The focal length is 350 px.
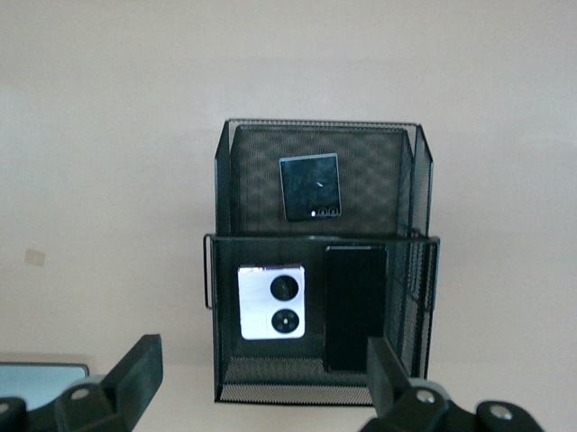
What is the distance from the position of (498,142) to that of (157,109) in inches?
19.62

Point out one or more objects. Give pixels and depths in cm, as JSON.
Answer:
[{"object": "slab", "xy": [356, 309], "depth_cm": 41.2}, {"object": "small black phone", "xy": [311, 186], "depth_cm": 43.6}, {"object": "lilac phone", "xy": [271, 301], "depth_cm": 39.5}]

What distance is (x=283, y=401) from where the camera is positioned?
0.41 meters

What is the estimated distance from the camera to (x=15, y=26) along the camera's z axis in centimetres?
48.4

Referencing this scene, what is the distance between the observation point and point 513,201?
52.0cm

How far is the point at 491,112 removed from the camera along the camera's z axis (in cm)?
50.0

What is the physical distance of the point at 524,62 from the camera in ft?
1.61

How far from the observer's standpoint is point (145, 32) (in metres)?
0.48

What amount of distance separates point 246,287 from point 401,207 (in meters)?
0.26

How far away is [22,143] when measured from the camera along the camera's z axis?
1.668 ft

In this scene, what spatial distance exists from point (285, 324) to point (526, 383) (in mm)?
453

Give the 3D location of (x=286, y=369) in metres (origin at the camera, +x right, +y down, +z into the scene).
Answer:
(-0.006, 0.202, 0.461)

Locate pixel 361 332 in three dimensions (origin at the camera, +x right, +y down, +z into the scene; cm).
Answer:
(8.5, 13.8, 41.8)

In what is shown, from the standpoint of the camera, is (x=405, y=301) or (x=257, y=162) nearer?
(x=405, y=301)

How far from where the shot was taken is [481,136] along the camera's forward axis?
0.51 m

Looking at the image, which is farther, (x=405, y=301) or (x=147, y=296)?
(x=147, y=296)

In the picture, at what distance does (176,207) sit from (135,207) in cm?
6.1
